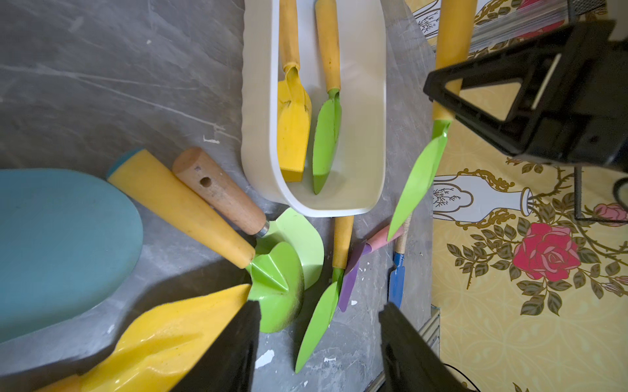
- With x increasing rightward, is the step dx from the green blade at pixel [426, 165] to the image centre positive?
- no
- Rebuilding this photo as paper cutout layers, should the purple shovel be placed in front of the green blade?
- no
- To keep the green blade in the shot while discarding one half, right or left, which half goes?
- left
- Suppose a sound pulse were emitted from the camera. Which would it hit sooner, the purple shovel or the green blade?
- the green blade
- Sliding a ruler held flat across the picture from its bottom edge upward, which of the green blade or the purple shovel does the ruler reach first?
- the purple shovel
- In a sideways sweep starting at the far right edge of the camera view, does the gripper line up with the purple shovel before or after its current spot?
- before
